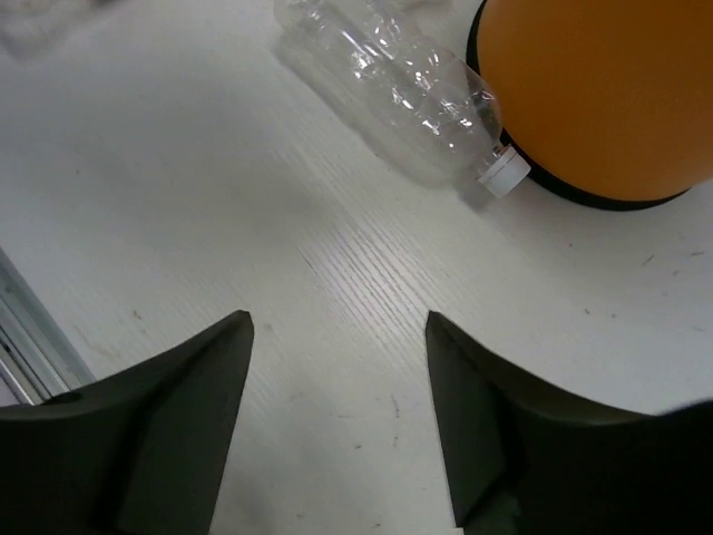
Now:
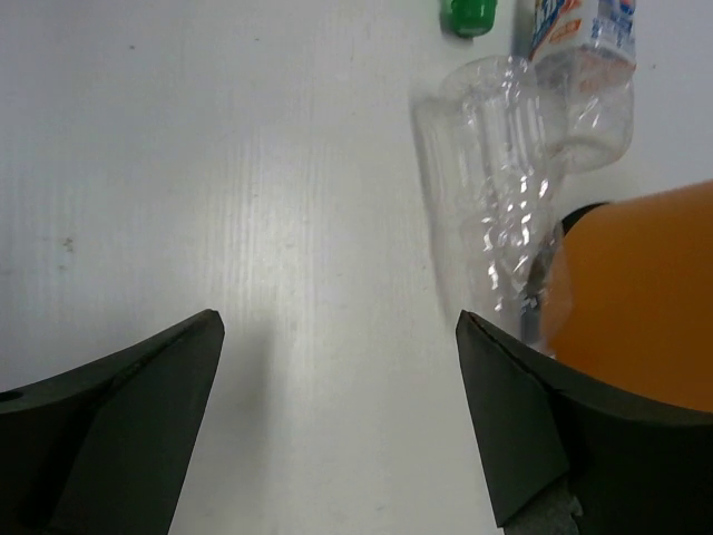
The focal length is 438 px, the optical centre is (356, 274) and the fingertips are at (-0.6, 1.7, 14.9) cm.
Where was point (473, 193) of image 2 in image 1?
[354, 77]
